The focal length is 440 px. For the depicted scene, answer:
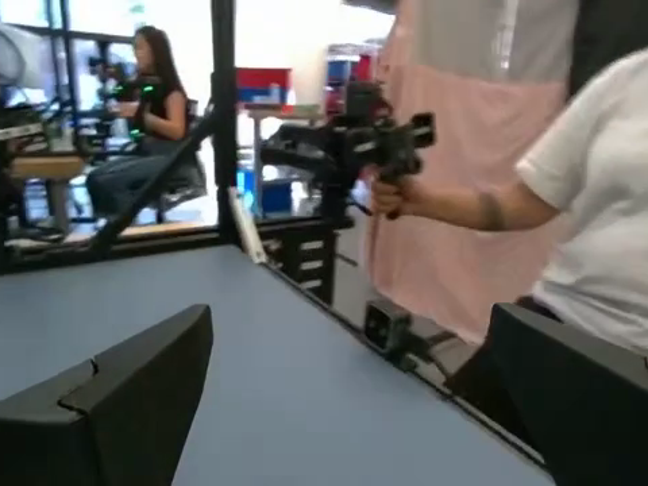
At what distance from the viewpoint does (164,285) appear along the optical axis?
62.6cm

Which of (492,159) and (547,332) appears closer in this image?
(547,332)

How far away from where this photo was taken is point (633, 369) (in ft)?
0.232

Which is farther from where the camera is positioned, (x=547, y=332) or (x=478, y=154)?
(x=478, y=154)

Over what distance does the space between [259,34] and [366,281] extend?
81.97 inches

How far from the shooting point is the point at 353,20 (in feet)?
11.854

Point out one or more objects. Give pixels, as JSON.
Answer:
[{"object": "white shirt", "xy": [644, 176]}]

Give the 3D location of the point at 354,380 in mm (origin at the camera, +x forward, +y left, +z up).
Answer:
(451, -31, -142)

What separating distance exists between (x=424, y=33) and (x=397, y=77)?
10.30 inches

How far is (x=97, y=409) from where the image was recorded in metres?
0.059

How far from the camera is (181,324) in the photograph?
91 millimetres

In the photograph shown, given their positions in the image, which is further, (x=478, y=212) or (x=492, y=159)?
(x=492, y=159)

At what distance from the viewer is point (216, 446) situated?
34.5 cm

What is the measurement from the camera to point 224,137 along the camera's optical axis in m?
0.780

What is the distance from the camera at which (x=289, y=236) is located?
934mm

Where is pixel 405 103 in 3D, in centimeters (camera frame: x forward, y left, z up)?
(240.1, -44.3, 76.1)

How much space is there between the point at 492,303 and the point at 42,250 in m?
2.237

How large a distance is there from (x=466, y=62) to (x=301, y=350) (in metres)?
1.954
